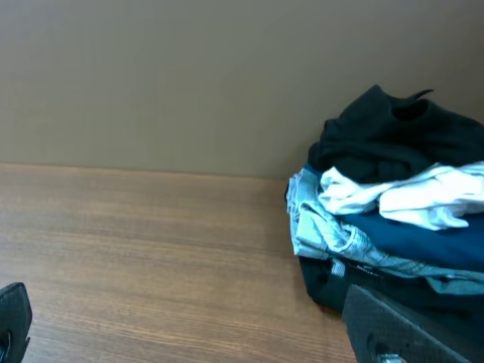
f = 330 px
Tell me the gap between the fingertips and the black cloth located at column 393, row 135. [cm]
It's 34.9 cm.
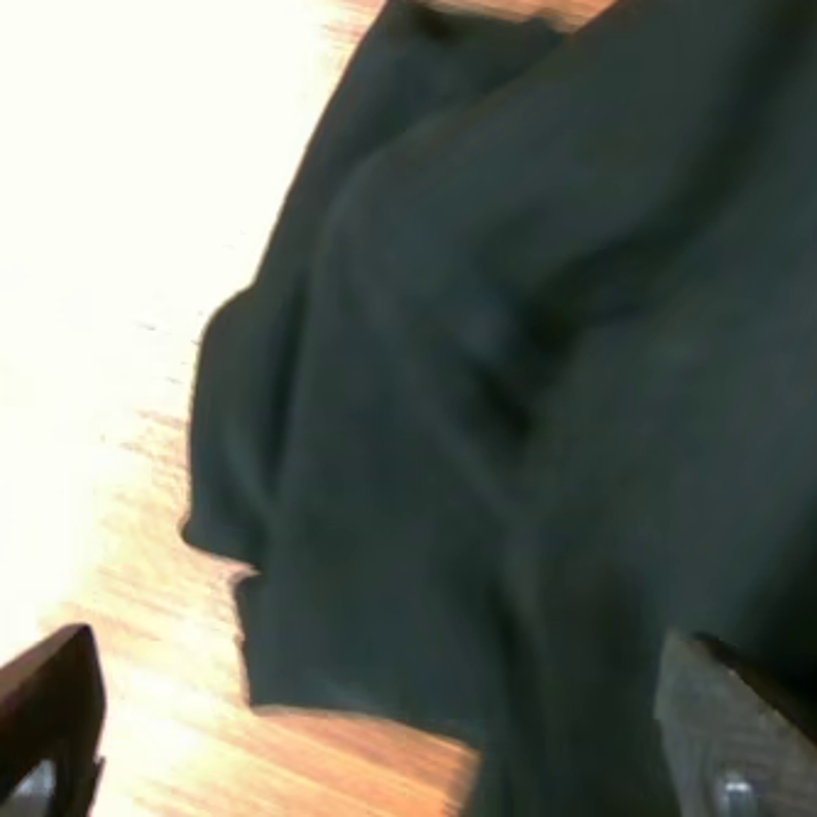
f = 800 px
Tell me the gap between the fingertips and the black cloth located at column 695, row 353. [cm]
It's 12.6 cm.
